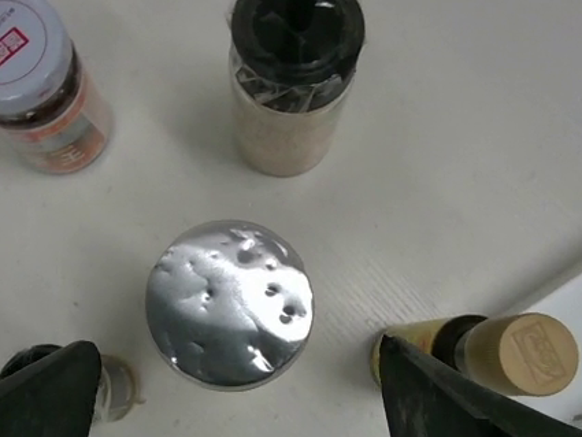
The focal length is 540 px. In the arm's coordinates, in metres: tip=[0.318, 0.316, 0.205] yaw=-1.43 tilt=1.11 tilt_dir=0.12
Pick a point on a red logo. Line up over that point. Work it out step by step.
Red logo: at (10, 44)
Spot straight below the gripper: (237, 360)
Offset right in the image ≈ -0.107 m
Offset up in the image ≈ 0.151 m
Image right, in the arm's axes = (cos(yaw), sin(yaw)) = (cos(-1.43), sin(-1.43)) = (0.140, -0.990)
Image up, in the arm's axes = (-sin(yaw), cos(yaw)) = (0.990, 0.140)
Move = offset right × image right + offset up × image up = -0.107 × (0.140, -0.990) + 0.151 × (0.990, 0.140) = (0.135, 0.127) m
New position = tip + move = (0.318, 0.316) + (0.135, 0.127) = (0.453, 0.443) m
Length of the move = √(0.135² + 0.127²) = 0.185 m
Lined up to begin with (within 0.02 m)? 0.185 ≥ 0.02, so no
